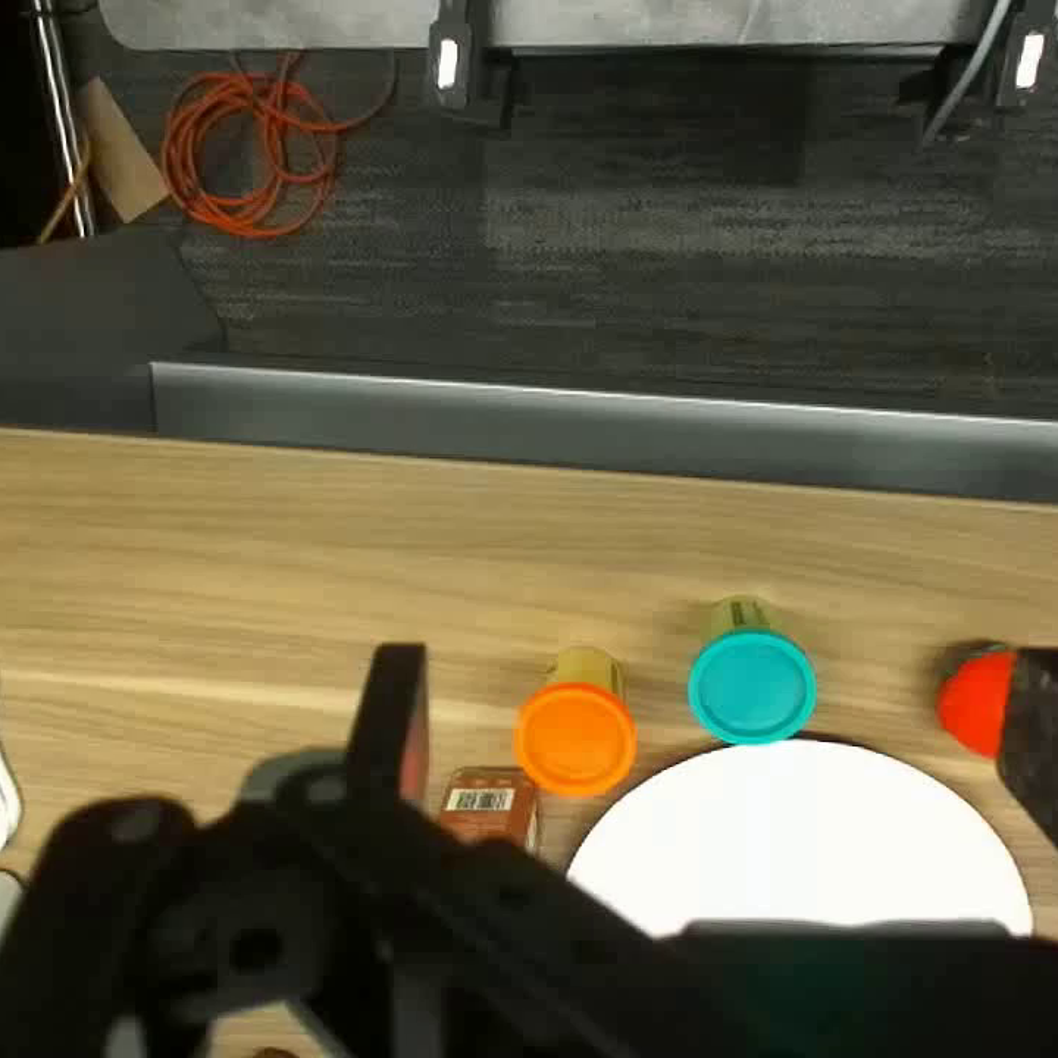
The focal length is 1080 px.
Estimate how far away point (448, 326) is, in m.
1.590
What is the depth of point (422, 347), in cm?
160.9
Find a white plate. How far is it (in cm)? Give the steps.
Pixel: (788, 832)
Edge pixels: (586, 838), (996, 837)
Size in pixels = sqrt((996 - 586)**2 + (838 - 837)**2) = 410 px
Physical size ~ 18.4 cm
Distance from the camera = focal length * physical size / size in pixels = 1080 * 18.4 / 410 = 48.5 cm
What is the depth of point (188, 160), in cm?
154.8
